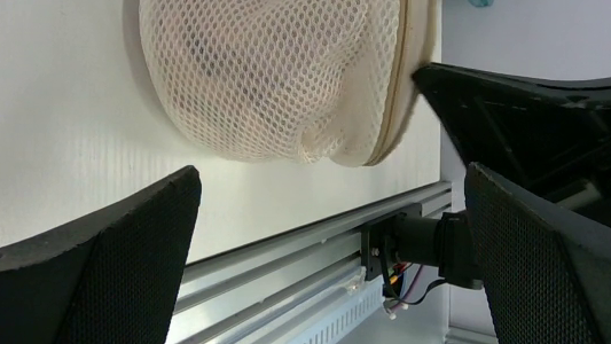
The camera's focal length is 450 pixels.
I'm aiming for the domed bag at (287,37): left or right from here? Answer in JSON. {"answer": "left"}
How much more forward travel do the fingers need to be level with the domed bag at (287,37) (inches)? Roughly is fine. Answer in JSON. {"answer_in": 4}
